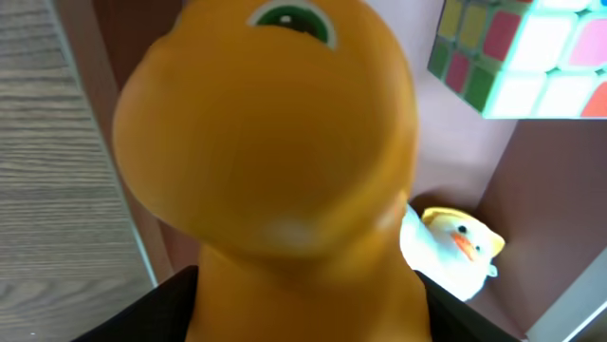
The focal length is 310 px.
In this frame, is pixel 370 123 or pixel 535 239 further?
pixel 535 239

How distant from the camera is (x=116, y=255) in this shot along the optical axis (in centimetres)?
22.9

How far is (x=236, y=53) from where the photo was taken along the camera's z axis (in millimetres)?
65

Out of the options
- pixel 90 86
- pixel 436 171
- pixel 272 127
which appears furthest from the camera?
pixel 436 171

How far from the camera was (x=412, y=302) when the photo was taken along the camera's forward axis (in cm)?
7.5

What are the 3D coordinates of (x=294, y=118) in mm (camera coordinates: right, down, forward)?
(-2, -11, 63)

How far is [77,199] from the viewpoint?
198 mm

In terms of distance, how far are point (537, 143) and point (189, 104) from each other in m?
0.186

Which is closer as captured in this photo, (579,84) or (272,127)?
(272,127)

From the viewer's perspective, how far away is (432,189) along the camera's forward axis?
0.211 meters

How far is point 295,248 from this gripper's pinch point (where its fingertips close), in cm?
3.3

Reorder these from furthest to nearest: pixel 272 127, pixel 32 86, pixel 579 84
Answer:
pixel 32 86 → pixel 579 84 → pixel 272 127

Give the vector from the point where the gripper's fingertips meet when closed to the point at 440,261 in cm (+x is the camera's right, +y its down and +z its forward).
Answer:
(7.9, 1.8, 8.1)

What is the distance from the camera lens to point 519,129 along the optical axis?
0.183 m

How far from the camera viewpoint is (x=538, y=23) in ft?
0.325

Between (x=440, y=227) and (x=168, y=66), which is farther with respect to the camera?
(x=440, y=227)

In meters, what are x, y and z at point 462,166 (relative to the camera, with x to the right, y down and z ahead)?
(0.103, -0.003, 0.202)

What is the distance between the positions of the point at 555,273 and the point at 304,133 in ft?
0.568

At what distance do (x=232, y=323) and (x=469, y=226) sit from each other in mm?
162

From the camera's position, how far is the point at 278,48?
0.066 m

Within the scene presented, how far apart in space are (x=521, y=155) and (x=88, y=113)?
0.811 ft

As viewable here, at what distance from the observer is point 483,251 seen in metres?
0.180

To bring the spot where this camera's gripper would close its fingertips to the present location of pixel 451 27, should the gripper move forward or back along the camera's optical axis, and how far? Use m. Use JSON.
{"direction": "forward", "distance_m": 0.042}

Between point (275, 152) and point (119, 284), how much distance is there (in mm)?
254

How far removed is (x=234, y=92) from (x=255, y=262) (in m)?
0.037

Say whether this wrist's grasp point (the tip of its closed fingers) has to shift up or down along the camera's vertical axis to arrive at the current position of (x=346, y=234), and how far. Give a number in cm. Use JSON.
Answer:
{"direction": "up", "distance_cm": 2.0}

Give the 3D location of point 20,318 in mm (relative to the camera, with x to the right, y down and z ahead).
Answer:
(-246, 127, 264)
